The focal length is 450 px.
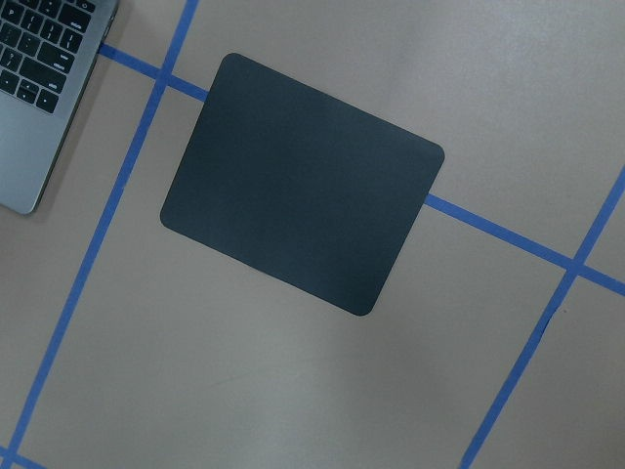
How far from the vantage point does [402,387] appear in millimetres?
409

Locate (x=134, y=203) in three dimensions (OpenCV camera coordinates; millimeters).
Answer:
(-160, -26, 405)

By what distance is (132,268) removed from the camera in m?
0.41

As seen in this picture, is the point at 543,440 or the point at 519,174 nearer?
the point at 519,174

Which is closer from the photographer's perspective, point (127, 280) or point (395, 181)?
point (395, 181)

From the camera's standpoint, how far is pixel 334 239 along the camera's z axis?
1.305 feet

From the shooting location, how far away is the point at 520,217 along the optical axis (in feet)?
1.26

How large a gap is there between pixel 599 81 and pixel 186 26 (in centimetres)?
34.8

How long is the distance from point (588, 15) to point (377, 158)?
8.05 inches

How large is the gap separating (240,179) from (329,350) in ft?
0.57

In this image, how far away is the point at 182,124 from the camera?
0.40 metres

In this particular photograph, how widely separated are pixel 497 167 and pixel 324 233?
0.516 ft

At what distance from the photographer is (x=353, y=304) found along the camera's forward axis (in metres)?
0.40

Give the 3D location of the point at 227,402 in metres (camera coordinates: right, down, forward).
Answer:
(-0.080, 0.158, 0.421)

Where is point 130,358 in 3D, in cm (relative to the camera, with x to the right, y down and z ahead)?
(-17.1, 11.7, 42.2)

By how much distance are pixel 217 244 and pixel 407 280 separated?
173 mm

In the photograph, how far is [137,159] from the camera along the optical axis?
401 mm

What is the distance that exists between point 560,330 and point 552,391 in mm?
56

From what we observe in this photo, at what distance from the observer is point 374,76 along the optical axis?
0.38 meters

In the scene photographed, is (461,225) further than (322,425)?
No

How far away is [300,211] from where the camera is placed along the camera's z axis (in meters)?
0.40
